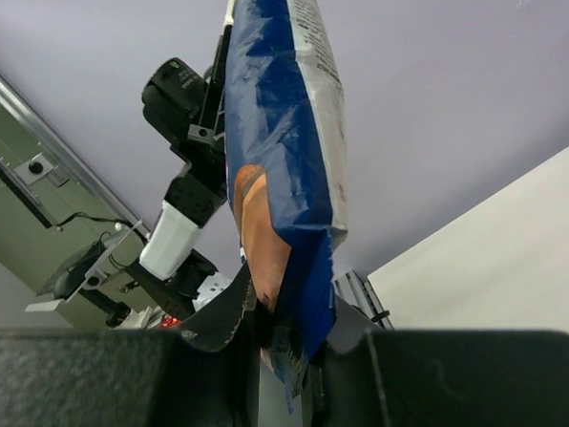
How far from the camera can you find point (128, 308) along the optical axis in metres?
1.40

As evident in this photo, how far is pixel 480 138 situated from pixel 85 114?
0.77 m

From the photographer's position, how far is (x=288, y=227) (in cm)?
7.6

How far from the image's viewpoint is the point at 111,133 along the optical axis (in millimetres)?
707

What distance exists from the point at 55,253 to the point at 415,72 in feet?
7.94

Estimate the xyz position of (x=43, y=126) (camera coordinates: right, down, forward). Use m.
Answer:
(-0.443, -0.159, 0.679)

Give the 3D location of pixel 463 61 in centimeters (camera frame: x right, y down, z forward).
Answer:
(33.6, -28.5, 69.9)

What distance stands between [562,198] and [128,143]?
0.78 meters

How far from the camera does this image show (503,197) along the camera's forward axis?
2.371 feet

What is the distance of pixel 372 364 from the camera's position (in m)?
0.04

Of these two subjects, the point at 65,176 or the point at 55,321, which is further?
the point at 55,321

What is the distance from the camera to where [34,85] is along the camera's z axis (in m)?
0.67

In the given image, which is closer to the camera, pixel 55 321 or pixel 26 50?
pixel 26 50

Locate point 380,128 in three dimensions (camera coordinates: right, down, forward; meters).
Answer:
(0.188, -0.167, 0.735)

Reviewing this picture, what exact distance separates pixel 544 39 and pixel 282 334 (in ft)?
2.78

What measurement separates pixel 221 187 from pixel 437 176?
54.9 centimetres

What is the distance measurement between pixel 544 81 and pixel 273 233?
2.813ft

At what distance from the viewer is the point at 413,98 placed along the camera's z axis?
718 millimetres

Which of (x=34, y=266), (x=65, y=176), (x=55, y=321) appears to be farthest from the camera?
(x=55, y=321)

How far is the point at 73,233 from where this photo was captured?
2.29 meters

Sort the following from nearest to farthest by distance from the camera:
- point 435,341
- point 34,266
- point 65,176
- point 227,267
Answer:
point 435,341
point 65,176
point 227,267
point 34,266

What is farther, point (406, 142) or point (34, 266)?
point (34, 266)

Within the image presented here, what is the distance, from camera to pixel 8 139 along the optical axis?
1392 millimetres
